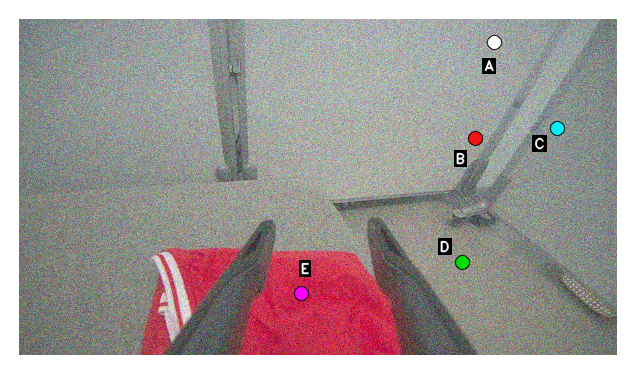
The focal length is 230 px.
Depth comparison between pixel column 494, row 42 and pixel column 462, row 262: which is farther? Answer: Pixel column 462, row 262 is the more distant one.
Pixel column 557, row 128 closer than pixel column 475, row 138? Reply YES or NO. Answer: YES
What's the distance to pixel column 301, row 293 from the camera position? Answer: 213mm from the camera.
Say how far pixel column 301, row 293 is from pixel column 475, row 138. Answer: 1031mm or so.
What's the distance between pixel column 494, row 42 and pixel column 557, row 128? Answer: approx 352mm
